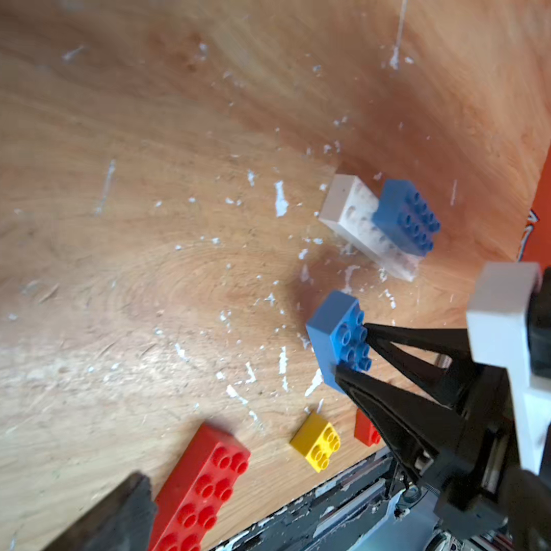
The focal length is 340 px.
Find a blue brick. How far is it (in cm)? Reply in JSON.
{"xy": [337, 332], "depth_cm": 21.2}
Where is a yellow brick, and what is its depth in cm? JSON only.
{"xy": [317, 438], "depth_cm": 26.7}
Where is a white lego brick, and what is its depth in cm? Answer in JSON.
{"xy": [350, 205], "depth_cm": 22.4}
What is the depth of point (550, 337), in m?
0.118
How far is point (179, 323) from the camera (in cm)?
17.7
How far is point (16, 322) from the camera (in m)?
0.128
